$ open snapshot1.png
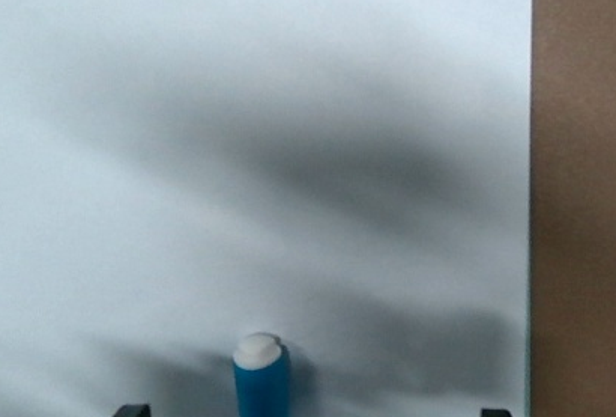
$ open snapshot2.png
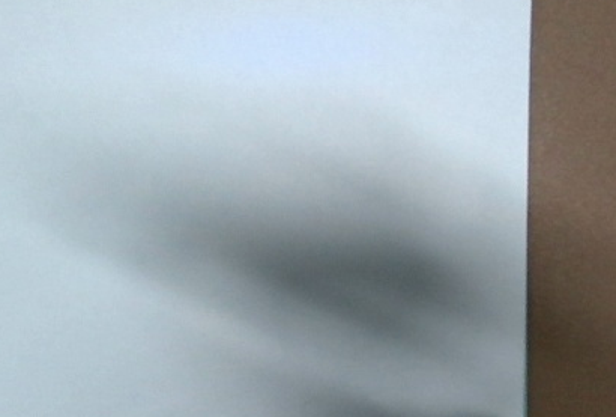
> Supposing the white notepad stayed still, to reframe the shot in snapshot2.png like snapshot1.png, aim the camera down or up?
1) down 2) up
1) down
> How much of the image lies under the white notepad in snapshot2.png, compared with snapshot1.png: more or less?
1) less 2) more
1) less
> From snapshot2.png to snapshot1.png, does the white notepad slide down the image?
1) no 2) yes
1) no
